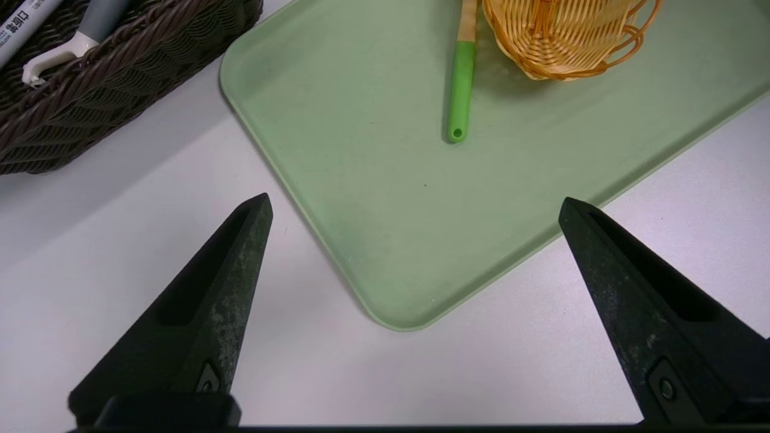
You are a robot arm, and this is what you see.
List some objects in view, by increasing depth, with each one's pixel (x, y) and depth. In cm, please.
dark brown woven basket: [158, 45]; 23.3 cm
small wicker basket: [564, 40]; 28.3 cm
green handled spatula: [465, 49]; 29.2 cm
green tray: [345, 101]; 30.9 cm

